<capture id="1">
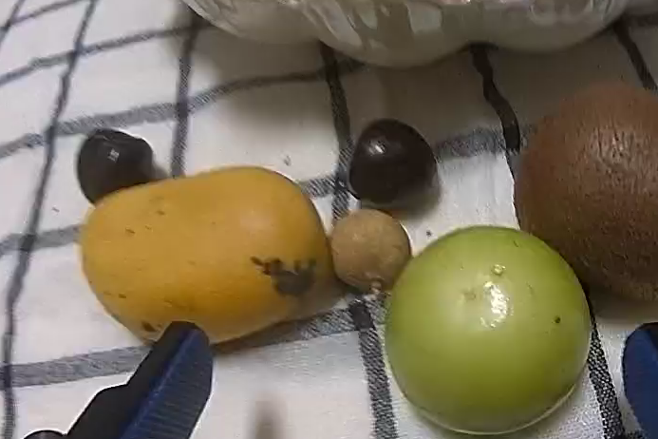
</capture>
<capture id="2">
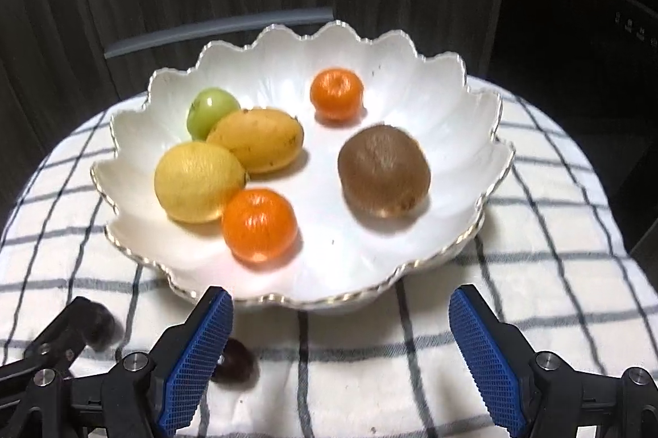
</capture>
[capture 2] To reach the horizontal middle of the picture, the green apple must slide right.
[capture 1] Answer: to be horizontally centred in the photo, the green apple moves left.
